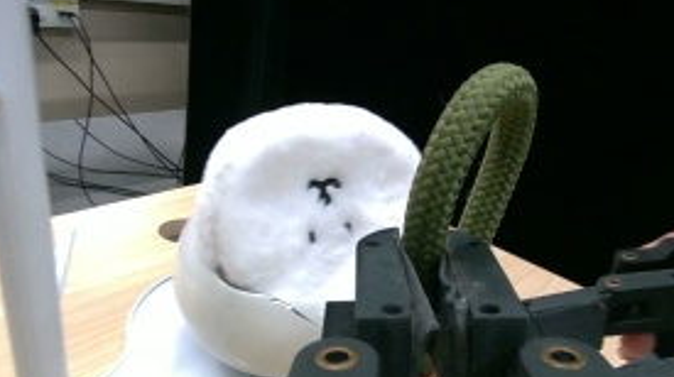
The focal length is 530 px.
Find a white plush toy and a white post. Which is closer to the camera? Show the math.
White plush toy: pixel (310, 167), depth ≈ 29.6 cm
White post: pixel (25, 277), depth ≈ 20.8 cm
Comparison: 20.8 < 29.6
Closer: white post
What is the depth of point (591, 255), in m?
1.08
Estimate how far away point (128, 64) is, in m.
1.62
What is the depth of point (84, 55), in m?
1.50
